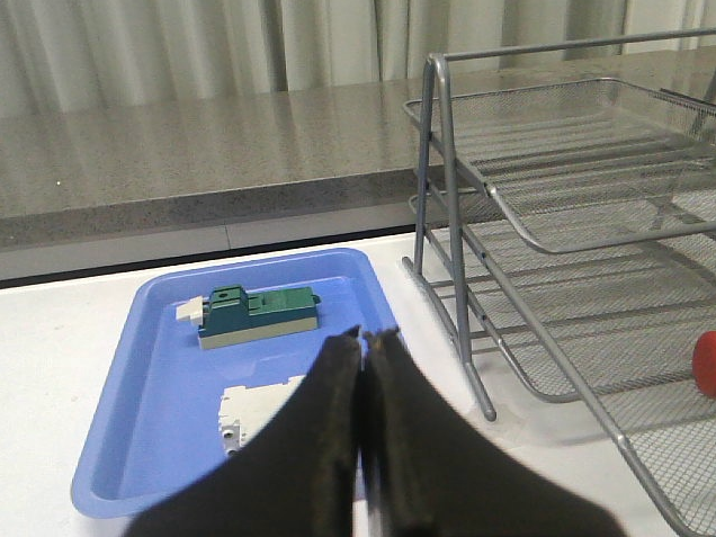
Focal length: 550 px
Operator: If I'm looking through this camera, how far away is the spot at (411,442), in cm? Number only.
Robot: 7.5
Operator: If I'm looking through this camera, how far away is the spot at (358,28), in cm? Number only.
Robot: 113.3
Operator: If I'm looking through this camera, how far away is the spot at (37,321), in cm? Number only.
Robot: 62.9
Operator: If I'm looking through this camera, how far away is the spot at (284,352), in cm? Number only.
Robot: 54.4
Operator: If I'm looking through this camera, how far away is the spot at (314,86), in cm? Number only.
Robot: 120.3
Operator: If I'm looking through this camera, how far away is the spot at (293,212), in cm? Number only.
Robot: 71.6
